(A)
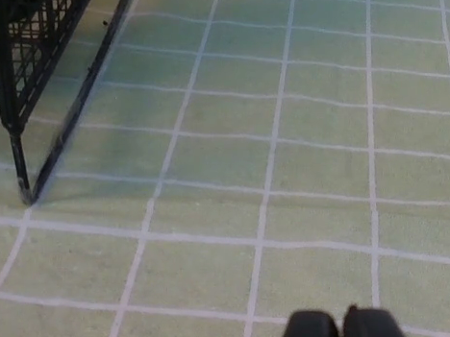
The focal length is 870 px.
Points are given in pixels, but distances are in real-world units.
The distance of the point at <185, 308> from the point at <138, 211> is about 6.4 cm.
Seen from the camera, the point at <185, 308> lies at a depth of 34.6 cm.
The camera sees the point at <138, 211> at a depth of 39.3 cm.
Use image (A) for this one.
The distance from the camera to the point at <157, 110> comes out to 46.0 cm.
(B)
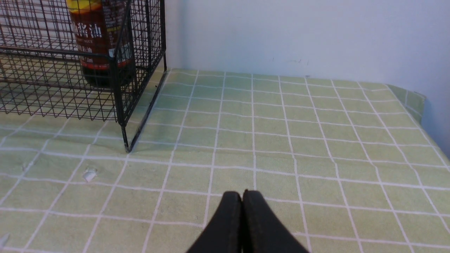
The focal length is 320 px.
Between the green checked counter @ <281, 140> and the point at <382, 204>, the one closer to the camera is the point at <382, 204>.
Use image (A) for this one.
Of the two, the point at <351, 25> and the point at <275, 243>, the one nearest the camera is the point at <275, 243>.
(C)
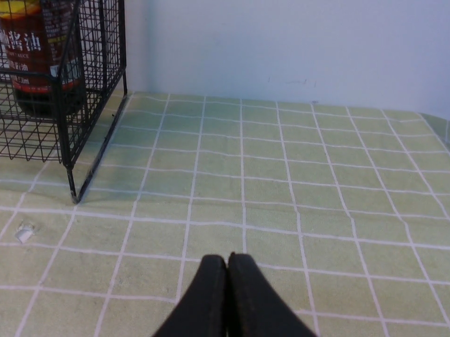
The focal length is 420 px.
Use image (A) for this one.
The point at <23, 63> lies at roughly 39.5 cm from the camera.
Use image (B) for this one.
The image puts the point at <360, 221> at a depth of 32.1 cm.
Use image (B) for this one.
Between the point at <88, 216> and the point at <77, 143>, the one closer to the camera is the point at <88, 216>.
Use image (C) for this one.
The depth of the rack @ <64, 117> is 34.3 cm.
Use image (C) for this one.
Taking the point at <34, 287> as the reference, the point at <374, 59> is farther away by 26.3 cm.
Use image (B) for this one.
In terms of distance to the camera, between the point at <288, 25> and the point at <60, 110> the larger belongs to the point at <288, 25>.
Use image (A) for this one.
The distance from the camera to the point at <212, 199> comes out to 40.0 cm.
